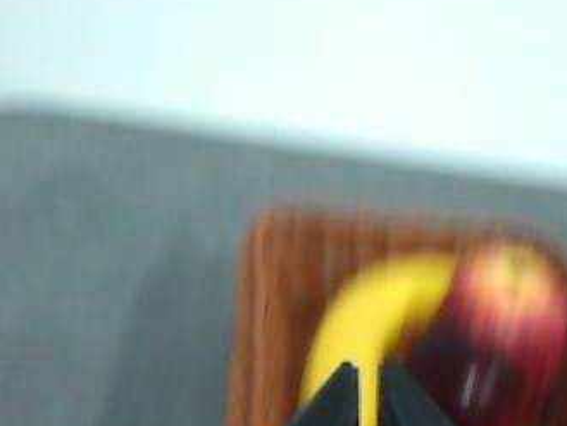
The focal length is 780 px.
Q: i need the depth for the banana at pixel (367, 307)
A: Estimated at 41.0 centimeters.
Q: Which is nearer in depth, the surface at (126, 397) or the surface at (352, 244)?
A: The surface at (126, 397), I think.
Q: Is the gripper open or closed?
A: The gripper looks open, with a gap between its dark fingertips.
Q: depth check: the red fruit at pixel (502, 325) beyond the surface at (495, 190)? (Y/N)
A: N.
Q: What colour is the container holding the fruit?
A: Reddish brown
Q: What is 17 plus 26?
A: 17 plus 26 is 43.
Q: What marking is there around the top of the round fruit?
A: A pale yellowish patch
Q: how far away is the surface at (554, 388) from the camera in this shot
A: 40.1 centimeters or so.
